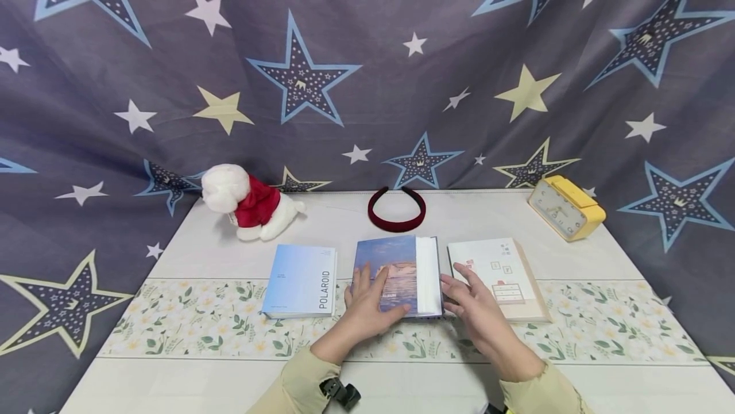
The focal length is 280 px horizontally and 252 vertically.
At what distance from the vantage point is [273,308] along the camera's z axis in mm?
482

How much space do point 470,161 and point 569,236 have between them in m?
0.280

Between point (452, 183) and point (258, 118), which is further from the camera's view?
point (452, 183)

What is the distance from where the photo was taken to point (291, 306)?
0.487 metres

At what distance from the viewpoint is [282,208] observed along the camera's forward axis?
0.625m

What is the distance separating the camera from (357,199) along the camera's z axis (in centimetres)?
72.8

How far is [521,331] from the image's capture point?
1.568ft

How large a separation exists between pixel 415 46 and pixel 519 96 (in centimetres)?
26.0

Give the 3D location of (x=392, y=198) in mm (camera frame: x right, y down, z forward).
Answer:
(45, -25, 711)

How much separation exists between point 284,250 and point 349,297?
0.571 feet

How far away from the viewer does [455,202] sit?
0.693 metres

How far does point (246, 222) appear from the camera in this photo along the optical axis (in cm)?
59.5

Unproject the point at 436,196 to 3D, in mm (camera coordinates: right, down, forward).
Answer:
(159, -31, 710)

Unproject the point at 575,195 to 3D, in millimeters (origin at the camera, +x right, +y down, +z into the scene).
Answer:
(411, -27, 567)

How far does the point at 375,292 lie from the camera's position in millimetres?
455

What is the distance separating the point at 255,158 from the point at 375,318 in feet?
1.554

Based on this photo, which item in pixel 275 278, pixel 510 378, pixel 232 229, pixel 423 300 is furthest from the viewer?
pixel 232 229

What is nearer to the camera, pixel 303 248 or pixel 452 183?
pixel 303 248

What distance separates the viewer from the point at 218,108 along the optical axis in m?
0.554

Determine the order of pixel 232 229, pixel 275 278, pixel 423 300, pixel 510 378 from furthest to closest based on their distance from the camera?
pixel 232 229, pixel 275 278, pixel 423 300, pixel 510 378

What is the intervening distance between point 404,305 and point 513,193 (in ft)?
1.523

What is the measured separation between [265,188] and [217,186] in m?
0.093

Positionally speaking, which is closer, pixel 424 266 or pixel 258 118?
pixel 424 266
